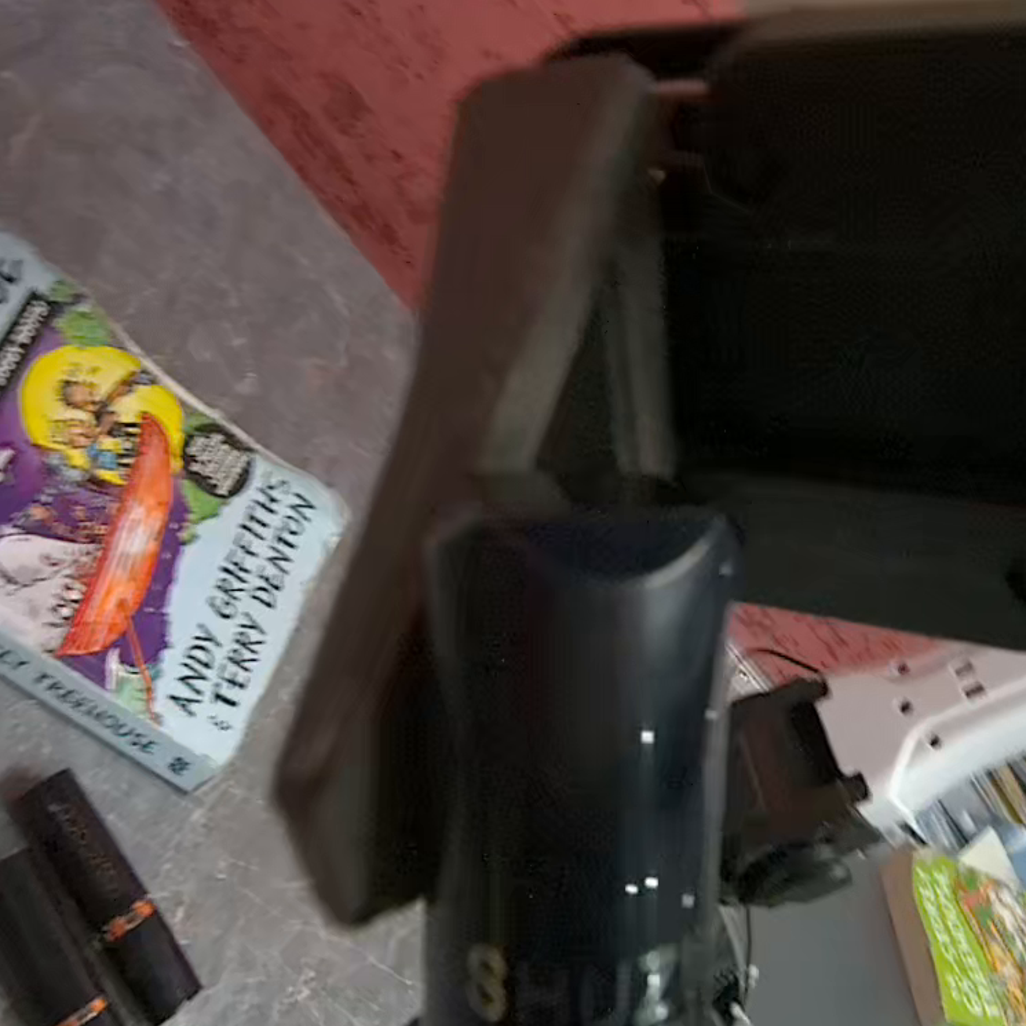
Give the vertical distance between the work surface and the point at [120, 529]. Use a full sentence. The point at [120, 529] is 2.6 cm above the work surface.
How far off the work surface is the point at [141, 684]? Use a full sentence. Relative to the work surface, the height of the point at [141, 684] is 2.1 cm.
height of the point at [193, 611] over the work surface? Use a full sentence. The point at [193, 611] is 2.5 cm above the work surface.
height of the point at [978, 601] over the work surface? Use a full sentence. The point at [978, 601] is 28.6 cm above the work surface.
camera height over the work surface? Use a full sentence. The camera is 30.6 cm above the work surface.
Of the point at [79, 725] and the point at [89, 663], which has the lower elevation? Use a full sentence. Of the point at [79, 725] and the point at [89, 663], the point at [79, 725] is lower.
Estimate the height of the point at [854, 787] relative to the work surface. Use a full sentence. Measured up from the work surface, the point at [854, 787] is at 16.1 cm.
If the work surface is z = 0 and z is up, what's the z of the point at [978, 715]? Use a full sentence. Measured up from the work surface, the point at [978, 715] is at 21.6 cm.
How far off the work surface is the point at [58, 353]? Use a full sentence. Measured up from the work surface, the point at [58, 353] is at 3.4 cm.
